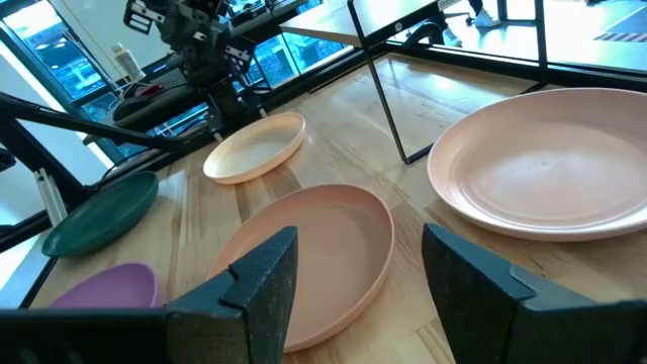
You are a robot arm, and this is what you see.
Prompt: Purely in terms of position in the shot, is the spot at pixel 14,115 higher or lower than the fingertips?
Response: In the shot, the spot at pixel 14,115 appears higher than the fingertips.

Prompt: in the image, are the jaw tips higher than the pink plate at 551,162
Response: No.

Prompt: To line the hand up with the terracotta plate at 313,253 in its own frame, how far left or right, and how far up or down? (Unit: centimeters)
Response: In the end effector's frame, pointing the fingers straight at the terracotta plate at 313,253 calls for a shift of 2.7 centimeters to the left and 12.0 centimeters down.

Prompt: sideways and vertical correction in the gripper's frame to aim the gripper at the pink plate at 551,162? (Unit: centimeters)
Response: Aligning the claw with the pink plate at 551,162 in the gripper's own frame takes 18.8 centimeters to the right and 3.0 centimeters down.

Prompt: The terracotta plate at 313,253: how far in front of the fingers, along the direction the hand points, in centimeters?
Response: Along the gripper's pointing direction, the terracotta plate at 313,253 lies ahead of the fingertips by 17.8 centimeters.

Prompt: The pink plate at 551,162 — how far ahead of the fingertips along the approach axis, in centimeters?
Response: The approach depth from the fingertips to the pink plate at 551,162 is about 18.6 centimeters.

